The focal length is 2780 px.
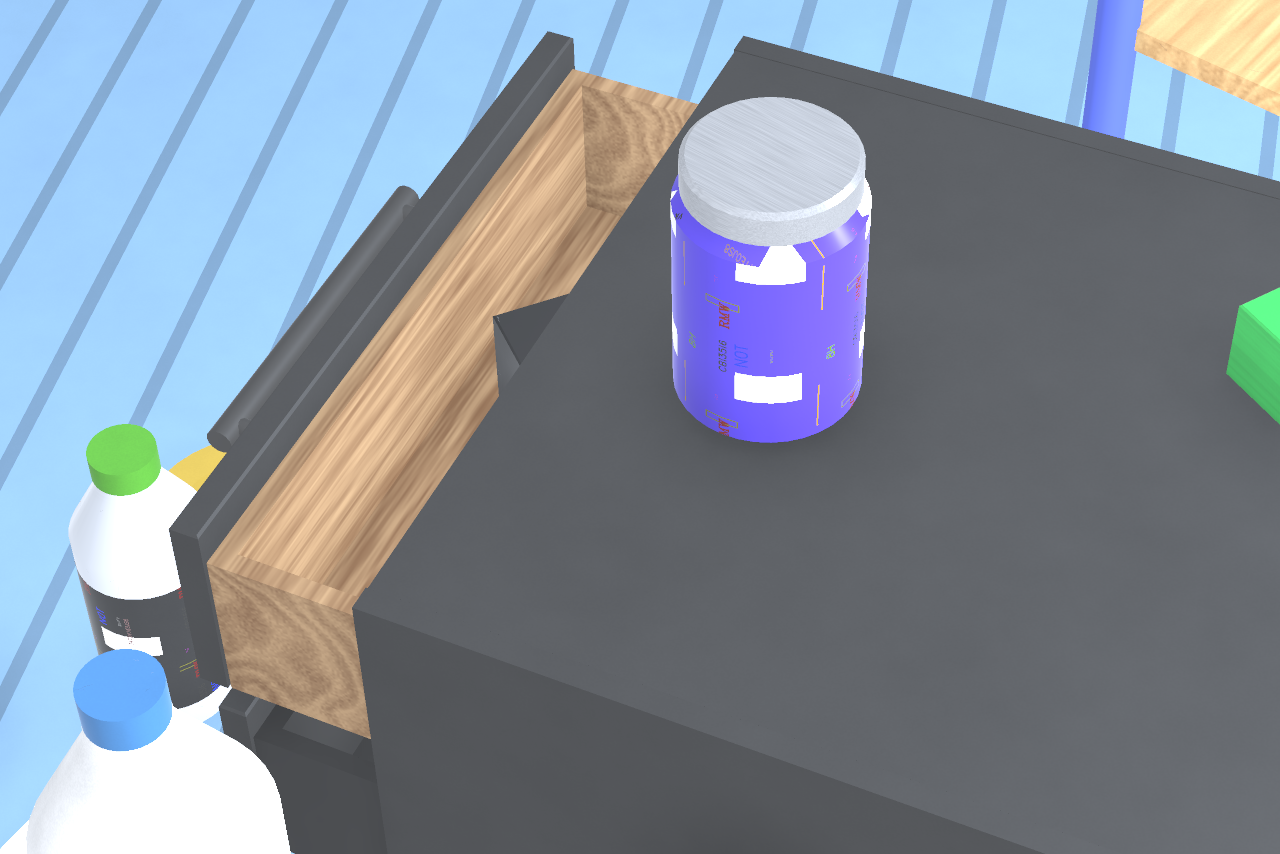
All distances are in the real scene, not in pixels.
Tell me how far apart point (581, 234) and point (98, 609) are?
0.271m

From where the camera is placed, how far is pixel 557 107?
1.152m

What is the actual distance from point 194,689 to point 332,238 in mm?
331

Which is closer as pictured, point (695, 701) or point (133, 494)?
point (695, 701)

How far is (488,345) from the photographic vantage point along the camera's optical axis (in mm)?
1152

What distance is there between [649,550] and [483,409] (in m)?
0.198

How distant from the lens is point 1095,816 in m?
0.869

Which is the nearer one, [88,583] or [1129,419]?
[1129,419]

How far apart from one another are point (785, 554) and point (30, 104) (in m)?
0.792

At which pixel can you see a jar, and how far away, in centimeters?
[769, 269], 91.3 centimeters

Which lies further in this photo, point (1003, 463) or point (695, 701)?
point (1003, 463)

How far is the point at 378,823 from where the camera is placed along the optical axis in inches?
41.64

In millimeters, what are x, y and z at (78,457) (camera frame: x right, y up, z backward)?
(-283, -15, -1401)

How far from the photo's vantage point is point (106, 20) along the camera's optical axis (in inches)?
64.73

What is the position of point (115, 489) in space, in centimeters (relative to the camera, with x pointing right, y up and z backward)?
(-22.3, -2.7, -118.4)

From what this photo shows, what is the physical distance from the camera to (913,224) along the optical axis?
3.473 feet

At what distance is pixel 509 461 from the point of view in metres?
0.978

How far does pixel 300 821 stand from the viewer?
1.083m
